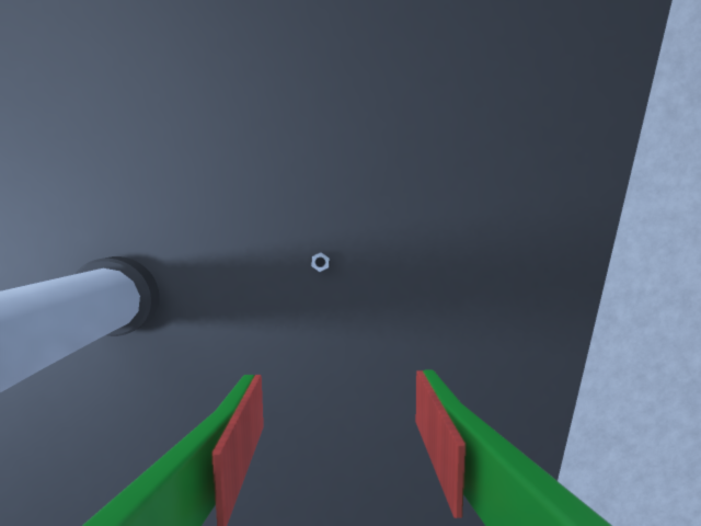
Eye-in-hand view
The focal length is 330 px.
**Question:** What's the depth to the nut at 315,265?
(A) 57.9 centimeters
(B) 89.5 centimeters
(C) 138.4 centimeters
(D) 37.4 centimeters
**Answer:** D

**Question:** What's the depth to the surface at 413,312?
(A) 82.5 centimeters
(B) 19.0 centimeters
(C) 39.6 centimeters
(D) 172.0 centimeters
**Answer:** C

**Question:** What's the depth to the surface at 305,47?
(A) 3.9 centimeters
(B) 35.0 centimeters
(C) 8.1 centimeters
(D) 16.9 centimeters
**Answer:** B

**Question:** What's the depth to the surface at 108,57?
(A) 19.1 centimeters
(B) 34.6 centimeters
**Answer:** B

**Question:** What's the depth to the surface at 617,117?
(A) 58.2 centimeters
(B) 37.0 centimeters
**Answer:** B

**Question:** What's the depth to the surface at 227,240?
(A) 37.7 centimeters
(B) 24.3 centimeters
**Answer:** A

